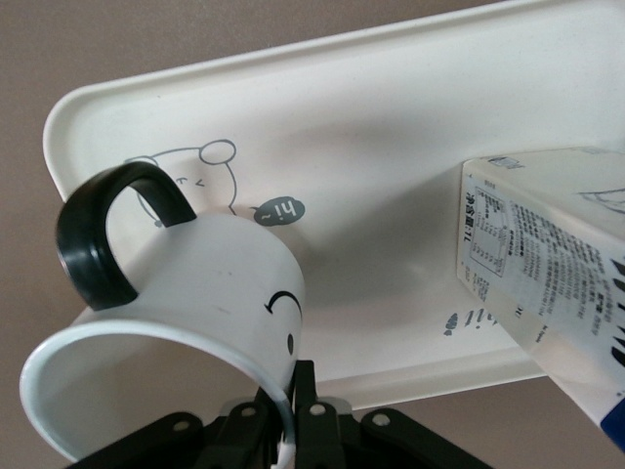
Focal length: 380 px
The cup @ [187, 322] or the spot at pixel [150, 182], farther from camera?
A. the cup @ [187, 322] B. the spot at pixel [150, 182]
B
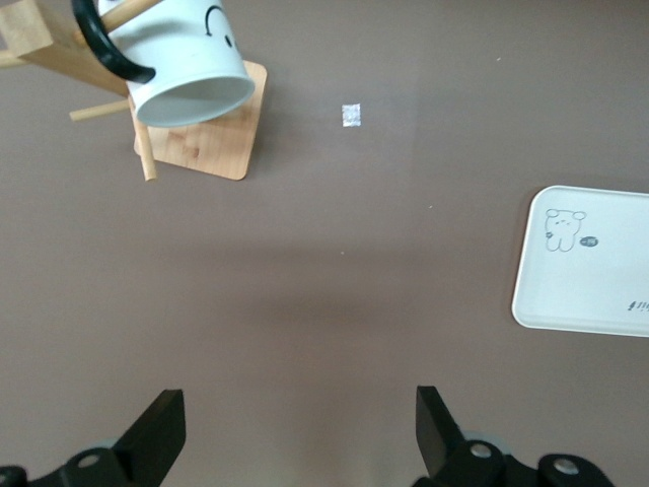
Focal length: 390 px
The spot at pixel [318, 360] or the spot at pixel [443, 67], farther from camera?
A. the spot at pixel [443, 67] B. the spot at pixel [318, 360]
B
